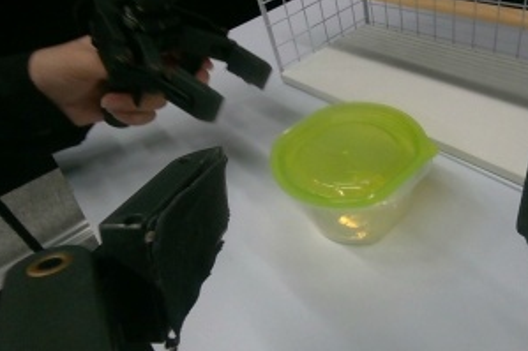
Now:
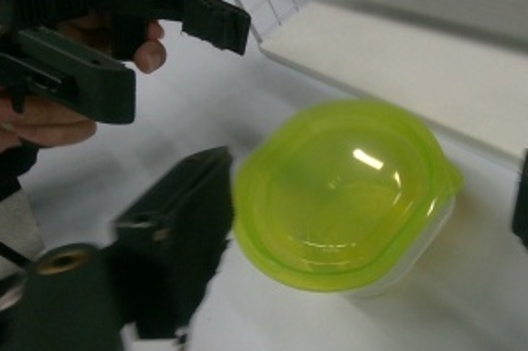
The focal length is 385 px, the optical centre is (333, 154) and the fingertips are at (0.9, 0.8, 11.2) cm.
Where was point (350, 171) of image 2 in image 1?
[357, 147]
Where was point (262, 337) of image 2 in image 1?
[271, 267]
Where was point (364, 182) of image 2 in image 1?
[368, 154]
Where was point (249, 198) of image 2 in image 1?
[285, 152]
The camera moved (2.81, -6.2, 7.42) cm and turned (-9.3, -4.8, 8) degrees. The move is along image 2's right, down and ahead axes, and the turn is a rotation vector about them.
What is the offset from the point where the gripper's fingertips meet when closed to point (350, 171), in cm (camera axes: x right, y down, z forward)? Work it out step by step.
Match in image 1: (357, 147)
Lens distortion: small
Corrected for the turn = (357, 147) rotated by (9.3, 4.8, -8) degrees = (385, 78)
Shift in y = 78 - 171 = -93 px
Pixels from centre = 78 - 154 = -76 px
Depth = (focal length × move down - pixels from centre × move ahead) / shift = (385 × (-6.2) - (-76) × 7.42) / (-93) = (-2387 - (-563.92)) / (-93) = -1823.08 / (-93) = 19.6 cm
Right of the camera = (x - centre x) × depth / focal length = (350 - 333) × 19.6 / 385 = 0.9 cm
Down from the camera = (y - centre y) × depth / focal length = (171 - 154) × 19.6 / 385 = 0.9 cm
Offset = (right, down, depth) - fingertips = (0.9, 0.9, 19.6) - (0.9, 0.8, 11.2) = (0.0, 0.1, 8.4) cm
Would the fingertips close on that exact spot? no
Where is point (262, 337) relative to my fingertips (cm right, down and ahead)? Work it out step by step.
Match in image 1: (271, 267)
Lens distortion: small
Corrected for the turn = (271, 267) rotated by (9.3, 4.8, -8) degrees = (317, 206)
Shift in y = 206 - 337 = -131 px
Pixels from centre = 206 - 154 = 52 px
Depth = (focal length × move down - pixels from centre × move ahead) / shift = (385 × (-6.2) - 52 × 7.42) / (-131) = (-2387 - 385.84) / (-131) = -2772.84 / (-131) = 21.2 cm
Right of the camera ≈ -4.0 cm
Down from the camera ≈ 10.2 cm
Offset = (right, down, depth) - fingertips = (-4.0, 10.2, 21.2) - (0.9, 0.8, 11.2) = (-4.9, 9.4, 10.0) cm
Would the fingertips close on that exact spot? no
